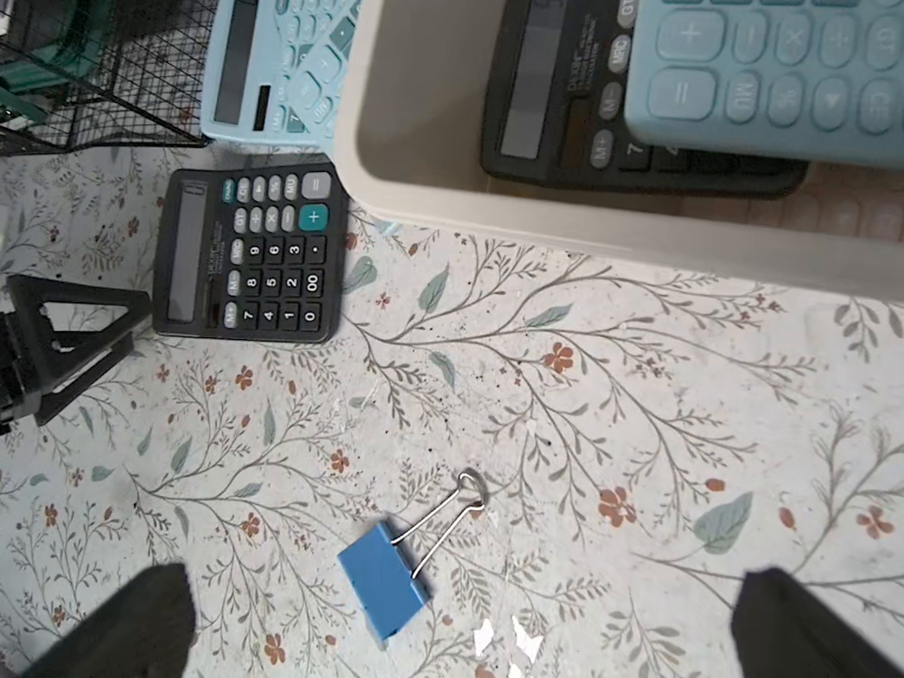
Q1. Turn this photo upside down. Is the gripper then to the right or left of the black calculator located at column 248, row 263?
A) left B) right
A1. A

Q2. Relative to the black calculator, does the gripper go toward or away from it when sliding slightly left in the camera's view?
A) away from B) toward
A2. B

